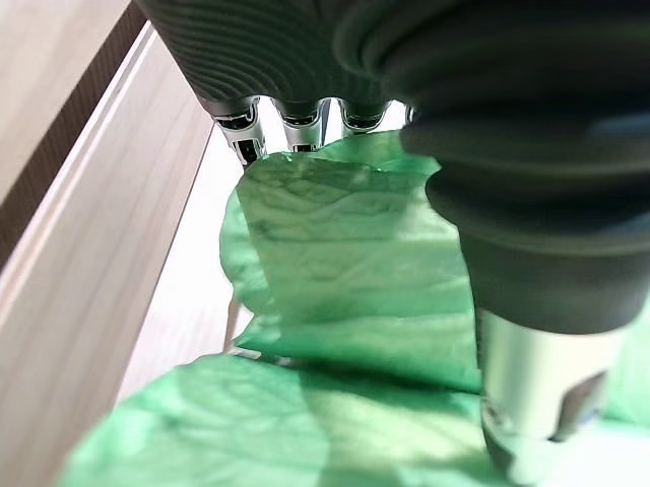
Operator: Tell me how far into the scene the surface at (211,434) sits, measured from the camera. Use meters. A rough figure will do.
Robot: That's 0.09 meters.
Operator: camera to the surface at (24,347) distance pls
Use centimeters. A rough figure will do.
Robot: I'd estimate 9 centimeters.
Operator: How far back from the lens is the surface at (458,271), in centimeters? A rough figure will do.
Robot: 11 centimeters.
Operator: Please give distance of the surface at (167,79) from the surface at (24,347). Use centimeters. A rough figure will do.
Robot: roughly 11 centimeters
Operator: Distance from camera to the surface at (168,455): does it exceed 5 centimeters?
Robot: yes
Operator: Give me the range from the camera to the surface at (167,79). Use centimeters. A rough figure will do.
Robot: I'd estimate 14 centimeters.
